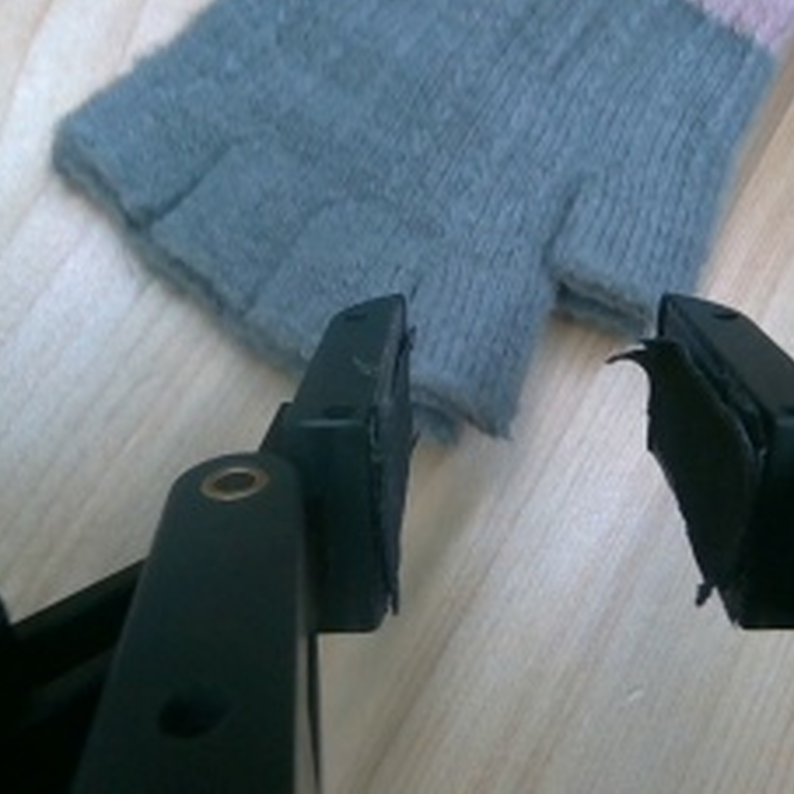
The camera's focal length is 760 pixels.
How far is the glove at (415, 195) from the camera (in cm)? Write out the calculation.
Real size ≈ 13.0 cm
Edges: (89, 195), (725, 195)
Size in the image = 725 − 89 = 636 px
Distance from the camera = focal length × real size / size in the image = 760 × 13.0 / 636 = 15.5 cm
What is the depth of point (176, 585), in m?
0.061
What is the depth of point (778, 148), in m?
0.182
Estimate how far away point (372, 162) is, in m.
0.157
